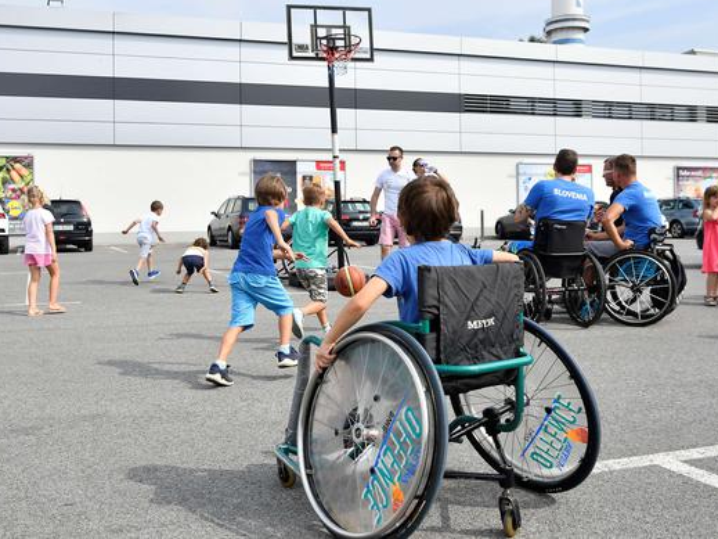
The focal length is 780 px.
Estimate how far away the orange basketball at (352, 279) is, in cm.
320.5
